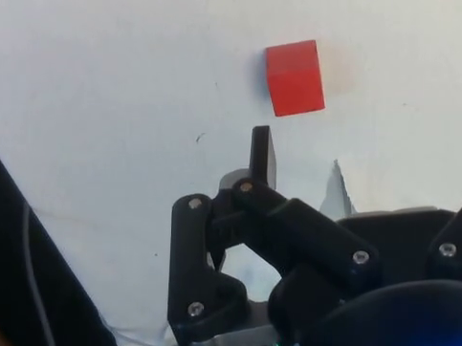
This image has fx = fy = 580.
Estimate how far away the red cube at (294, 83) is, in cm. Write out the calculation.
Physical size ~ 6.6 cm
Edge pixels: (288, 44), (299, 113)
Size in the image = sqrt((299 - 288)**2 + (113 - 44)**2) = 70 px
Distance = focal length * physical size / size in the image = 580 * 6.6 / 70 = 54.7 cm
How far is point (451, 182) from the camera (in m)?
0.706
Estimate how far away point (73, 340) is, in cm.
117.6
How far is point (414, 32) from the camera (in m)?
0.563
